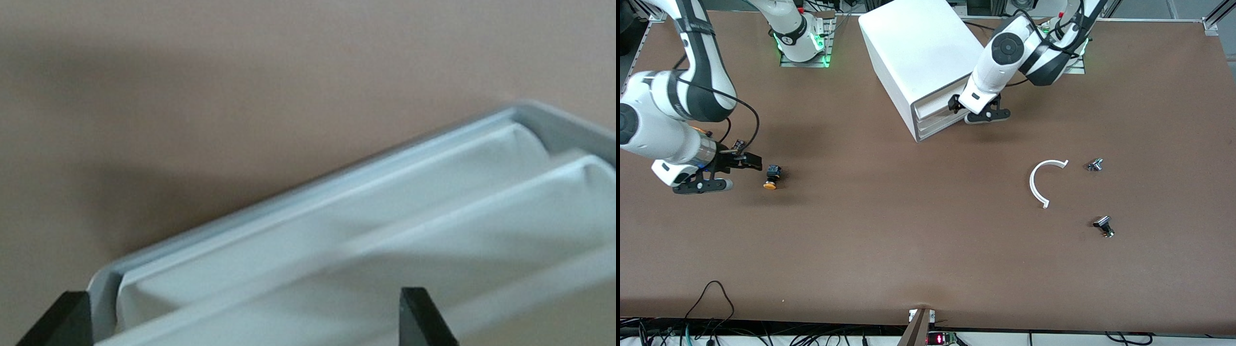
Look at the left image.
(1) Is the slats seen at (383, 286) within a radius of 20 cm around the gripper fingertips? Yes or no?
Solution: yes
